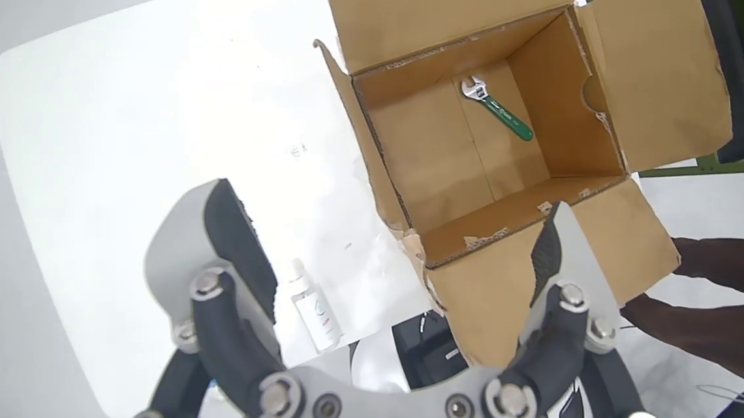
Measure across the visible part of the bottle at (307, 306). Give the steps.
Real size ≈ 4.5 cm
Opposite edges: (297, 312), (325, 297)
Apparent size = √((325 − 297)² + (312 − 297)²) = 32 px
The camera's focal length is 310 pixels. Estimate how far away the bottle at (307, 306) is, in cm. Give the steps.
Depth = focal length × real size / apparent size = 310 × 4.5 / 32 = 43.6 cm
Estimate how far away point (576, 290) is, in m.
0.09
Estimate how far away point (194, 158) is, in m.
0.46
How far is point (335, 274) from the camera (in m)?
0.49
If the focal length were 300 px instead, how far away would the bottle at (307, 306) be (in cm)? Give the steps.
Depth = focal length × real size / apparent size = 300 × 4.5 / 32 = 42.2 cm
